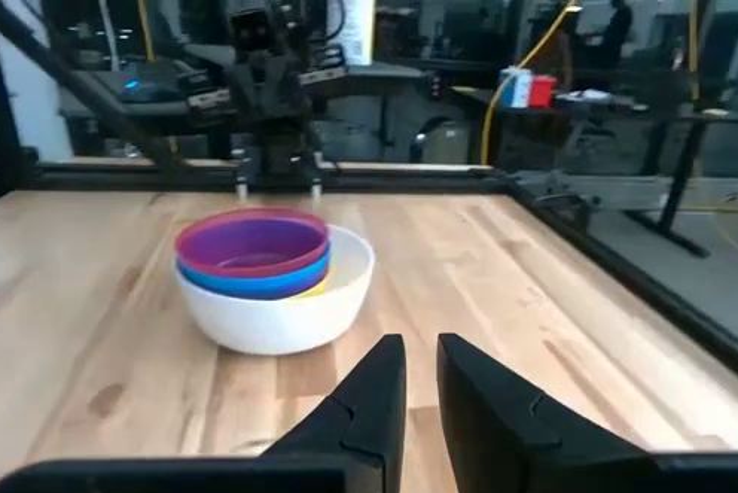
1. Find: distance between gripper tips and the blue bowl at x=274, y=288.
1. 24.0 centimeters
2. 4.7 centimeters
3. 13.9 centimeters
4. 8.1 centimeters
1.
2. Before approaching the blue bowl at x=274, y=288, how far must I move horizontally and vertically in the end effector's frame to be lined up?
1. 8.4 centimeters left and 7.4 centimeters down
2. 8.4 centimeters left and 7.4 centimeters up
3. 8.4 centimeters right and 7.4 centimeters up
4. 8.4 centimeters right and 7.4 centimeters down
1.
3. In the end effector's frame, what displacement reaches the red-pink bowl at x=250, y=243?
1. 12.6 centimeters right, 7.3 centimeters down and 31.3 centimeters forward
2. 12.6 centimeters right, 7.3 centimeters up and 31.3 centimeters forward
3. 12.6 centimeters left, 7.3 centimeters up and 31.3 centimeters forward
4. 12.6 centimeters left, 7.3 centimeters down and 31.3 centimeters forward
4.
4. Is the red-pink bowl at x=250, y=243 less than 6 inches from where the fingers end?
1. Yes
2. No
2.
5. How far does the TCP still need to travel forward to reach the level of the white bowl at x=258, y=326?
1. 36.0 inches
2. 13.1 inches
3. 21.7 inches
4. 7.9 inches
4.
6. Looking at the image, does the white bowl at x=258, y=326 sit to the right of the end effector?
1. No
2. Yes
1.
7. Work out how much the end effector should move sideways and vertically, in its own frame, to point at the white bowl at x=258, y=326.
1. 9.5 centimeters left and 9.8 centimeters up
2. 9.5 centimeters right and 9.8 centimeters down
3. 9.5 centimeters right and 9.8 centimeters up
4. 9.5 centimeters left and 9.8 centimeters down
4.
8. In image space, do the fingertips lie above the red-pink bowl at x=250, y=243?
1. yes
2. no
2.
